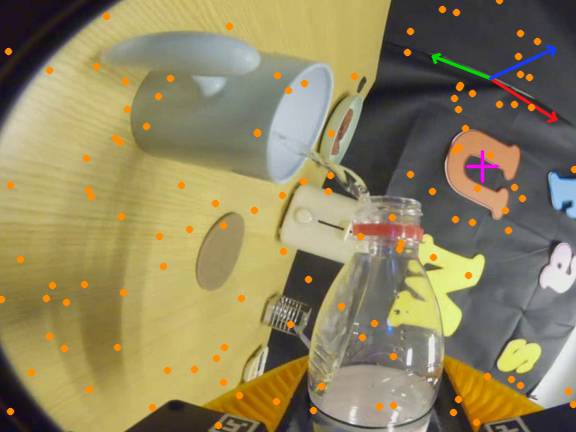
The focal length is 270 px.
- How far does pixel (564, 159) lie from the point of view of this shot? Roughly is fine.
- About 70 cm.
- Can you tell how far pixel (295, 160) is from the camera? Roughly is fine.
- About 15 cm.
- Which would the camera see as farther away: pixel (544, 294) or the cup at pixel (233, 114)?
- Probably pixel (544, 294).
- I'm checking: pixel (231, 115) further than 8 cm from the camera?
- yep
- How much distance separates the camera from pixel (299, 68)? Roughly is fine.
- Its depth is about 10 cm.
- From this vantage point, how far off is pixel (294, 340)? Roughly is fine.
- Depth: 83 cm.
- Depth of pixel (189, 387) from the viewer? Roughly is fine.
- The depth is 26 cm.
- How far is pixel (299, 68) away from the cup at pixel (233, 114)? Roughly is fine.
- Just about 3 cm.
